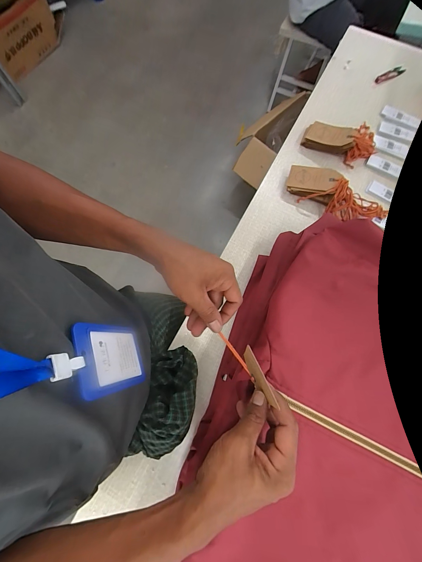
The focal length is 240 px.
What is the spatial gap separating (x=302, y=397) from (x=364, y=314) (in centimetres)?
15.7

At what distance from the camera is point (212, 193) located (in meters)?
1.499

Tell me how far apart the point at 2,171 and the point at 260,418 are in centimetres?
36.7

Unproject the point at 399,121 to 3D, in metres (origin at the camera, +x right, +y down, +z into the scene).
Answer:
(0.462, -0.391, 0.590)

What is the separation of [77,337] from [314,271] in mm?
325

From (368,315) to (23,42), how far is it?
2372 millimetres

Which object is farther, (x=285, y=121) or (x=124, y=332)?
(x=285, y=121)

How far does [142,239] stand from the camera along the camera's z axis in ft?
0.860

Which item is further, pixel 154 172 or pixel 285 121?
pixel 154 172

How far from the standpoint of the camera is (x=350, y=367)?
13.42 inches

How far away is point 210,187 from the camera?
4.912 feet

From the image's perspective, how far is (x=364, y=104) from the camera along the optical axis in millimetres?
625

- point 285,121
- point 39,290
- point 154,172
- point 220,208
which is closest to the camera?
point 39,290

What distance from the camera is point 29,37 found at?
1.496 metres

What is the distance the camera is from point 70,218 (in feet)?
0.858

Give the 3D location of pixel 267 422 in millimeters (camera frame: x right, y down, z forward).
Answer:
(68, 170, 288)

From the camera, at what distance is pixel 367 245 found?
373mm

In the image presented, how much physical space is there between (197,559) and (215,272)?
13.12 inches

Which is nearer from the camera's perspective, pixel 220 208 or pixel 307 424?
pixel 307 424

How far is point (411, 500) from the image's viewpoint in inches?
11.74

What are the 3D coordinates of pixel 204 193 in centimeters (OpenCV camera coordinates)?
(-3.9, -55.9, 153.5)

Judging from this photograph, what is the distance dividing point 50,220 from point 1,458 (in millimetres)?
212

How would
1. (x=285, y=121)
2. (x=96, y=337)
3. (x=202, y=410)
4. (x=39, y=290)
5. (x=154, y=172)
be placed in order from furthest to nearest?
(x=154, y=172) → (x=285, y=121) → (x=202, y=410) → (x=96, y=337) → (x=39, y=290)
